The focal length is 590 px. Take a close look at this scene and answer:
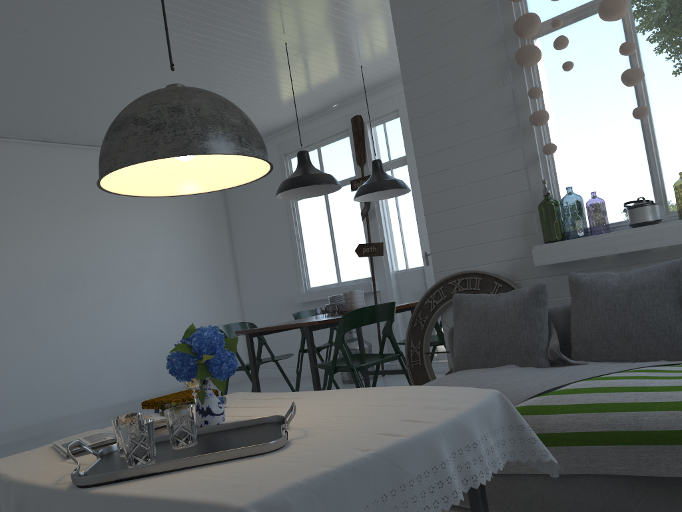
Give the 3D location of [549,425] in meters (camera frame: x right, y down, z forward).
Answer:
(0.89, 0.68, 2.51)

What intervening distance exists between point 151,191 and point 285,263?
6.68 meters

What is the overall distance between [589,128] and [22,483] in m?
3.57

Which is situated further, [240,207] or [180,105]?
[240,207]

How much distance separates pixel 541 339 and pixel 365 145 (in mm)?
4970

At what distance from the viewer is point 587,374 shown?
9.19 feet

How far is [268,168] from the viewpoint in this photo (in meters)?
2.16

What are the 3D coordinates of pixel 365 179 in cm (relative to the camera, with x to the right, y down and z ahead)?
(32, -113, 768)

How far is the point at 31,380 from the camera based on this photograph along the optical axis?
7163 millimetres

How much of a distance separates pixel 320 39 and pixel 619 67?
10.4ft

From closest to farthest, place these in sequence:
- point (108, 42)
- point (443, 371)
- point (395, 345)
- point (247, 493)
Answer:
point (247, 493), point (395, 345), point (108, 42), point (443, 371)

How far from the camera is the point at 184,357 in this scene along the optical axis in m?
1.93

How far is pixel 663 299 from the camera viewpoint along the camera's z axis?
3003 millimetres

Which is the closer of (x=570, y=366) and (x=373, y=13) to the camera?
(x=570, y=366)

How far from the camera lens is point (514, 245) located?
160 inches

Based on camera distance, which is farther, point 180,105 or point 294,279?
point 294,279

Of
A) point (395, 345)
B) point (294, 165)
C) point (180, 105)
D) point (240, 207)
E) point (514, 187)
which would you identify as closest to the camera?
point (180, 105)

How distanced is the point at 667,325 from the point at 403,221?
4.78 meters

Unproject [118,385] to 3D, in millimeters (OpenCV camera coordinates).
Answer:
(-2997, 1603, 7969)

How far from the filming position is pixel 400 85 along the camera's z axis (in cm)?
740

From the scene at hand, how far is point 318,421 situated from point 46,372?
6.54m

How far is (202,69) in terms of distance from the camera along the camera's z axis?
621cm

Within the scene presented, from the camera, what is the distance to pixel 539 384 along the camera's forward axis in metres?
2.82
